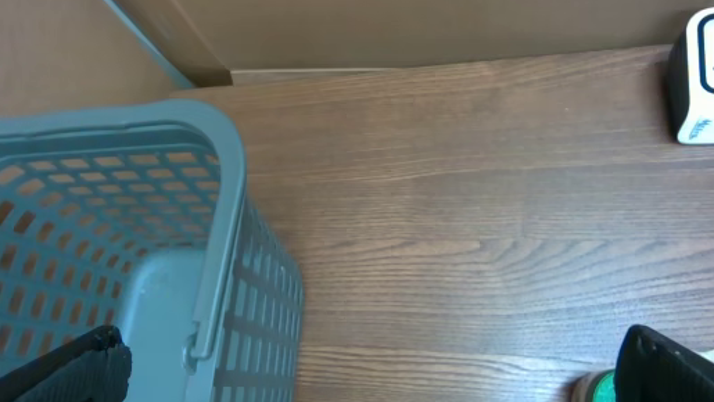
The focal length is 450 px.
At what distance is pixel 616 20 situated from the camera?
538 mm

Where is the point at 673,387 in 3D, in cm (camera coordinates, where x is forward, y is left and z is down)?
(7.6, -5.3, 3.1)

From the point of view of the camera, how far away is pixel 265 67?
699mm

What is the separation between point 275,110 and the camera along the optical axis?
660 millimetres

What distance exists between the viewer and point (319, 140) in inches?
24.45

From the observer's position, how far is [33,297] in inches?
16.44

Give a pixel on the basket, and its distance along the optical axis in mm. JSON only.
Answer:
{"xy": [85, 248], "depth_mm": 484}

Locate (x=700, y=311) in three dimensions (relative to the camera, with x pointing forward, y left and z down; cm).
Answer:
(44.2, -33.4, 10.7)

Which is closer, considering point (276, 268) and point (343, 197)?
point (276, 268)

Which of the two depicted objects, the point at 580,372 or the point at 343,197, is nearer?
the point at 580,372

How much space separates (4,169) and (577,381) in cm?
57.1

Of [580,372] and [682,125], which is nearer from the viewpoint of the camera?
[580,372]

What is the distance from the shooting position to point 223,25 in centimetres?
62.3

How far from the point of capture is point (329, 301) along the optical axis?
52.9 centimetres

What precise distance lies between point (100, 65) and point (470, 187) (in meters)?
0.551

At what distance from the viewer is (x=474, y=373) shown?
46.6 cm

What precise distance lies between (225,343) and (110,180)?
212mm

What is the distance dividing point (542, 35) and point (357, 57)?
25.1 cm
